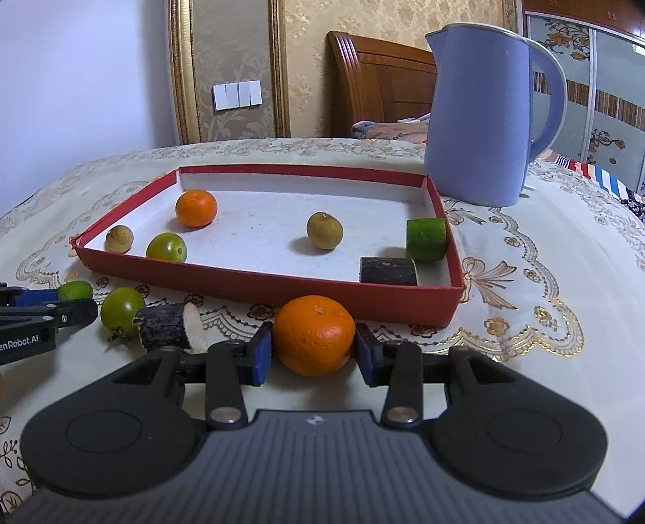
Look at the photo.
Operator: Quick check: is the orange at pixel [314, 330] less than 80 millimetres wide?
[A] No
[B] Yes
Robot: B
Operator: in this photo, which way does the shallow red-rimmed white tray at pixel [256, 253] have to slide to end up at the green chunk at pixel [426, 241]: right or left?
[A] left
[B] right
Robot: B
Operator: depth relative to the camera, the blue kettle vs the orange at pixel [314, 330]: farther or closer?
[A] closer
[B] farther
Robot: B
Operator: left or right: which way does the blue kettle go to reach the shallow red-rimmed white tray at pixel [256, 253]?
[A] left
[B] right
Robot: A
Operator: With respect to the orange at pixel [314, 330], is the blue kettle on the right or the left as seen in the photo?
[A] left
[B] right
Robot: B
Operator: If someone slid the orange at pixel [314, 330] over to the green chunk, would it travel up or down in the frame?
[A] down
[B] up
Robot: B
